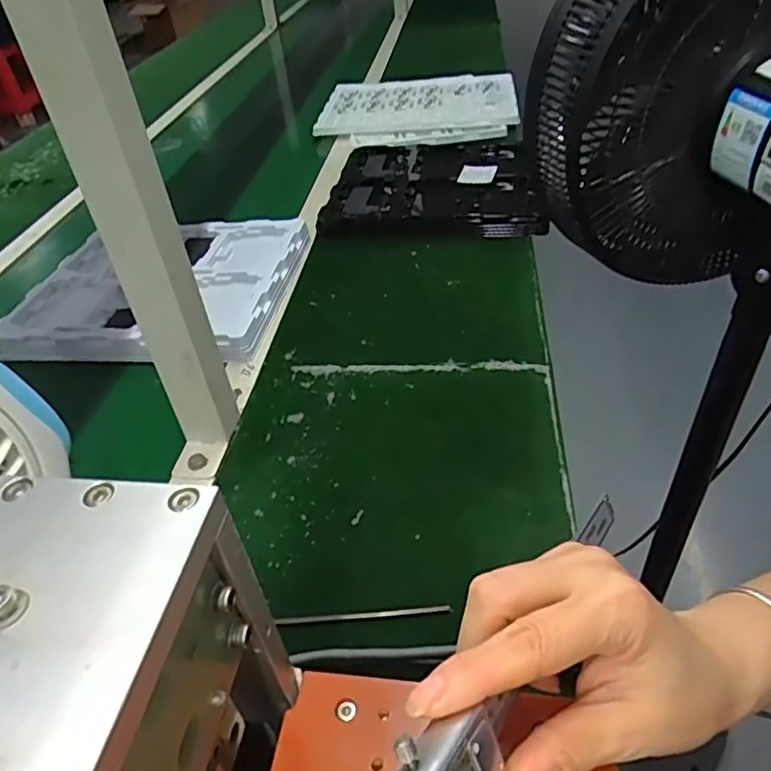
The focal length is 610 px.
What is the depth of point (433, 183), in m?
0.930
